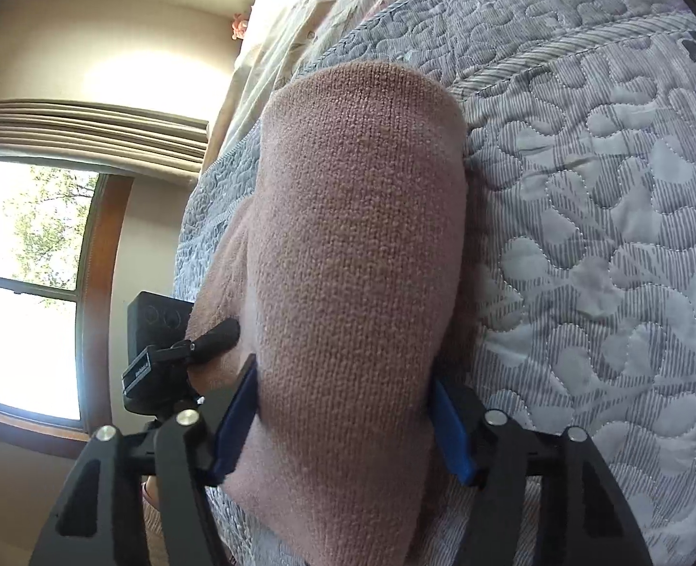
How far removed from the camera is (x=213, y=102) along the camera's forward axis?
122.9cm

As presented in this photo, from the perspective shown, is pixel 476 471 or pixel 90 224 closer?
pixel 476 471

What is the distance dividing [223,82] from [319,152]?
1731mm

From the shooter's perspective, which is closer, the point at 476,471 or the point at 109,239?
the point at 476,471

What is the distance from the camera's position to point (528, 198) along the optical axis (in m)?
0.107

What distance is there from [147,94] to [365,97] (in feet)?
5.267

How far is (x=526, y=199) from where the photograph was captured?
0.108 meters

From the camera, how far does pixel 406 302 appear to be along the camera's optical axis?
100 mm

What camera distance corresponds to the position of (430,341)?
0.102m

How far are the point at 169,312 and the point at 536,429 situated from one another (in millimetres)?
322

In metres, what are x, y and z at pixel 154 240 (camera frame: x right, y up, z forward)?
(-0.901, 0.203, 1.177)

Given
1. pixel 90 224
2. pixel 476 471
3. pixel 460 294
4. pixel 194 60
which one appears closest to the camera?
pixel 476 471

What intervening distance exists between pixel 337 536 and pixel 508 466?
0.078 meters

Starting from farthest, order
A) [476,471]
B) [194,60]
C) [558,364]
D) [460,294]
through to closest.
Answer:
[194,60], [460,294], [558,364], [476,471]

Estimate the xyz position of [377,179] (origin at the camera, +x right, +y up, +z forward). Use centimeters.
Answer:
(1.0, 3.7, 10.1)

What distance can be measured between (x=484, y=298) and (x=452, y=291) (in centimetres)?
2.0

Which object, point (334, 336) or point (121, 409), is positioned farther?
point (121, 409)

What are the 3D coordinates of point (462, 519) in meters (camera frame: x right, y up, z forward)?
(0.054, -0.109, 0.098)

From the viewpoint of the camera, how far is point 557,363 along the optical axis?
87 mm

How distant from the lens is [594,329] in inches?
3.06

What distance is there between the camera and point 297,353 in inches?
3.90

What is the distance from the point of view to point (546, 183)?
100mm

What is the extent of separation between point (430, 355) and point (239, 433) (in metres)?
0.072
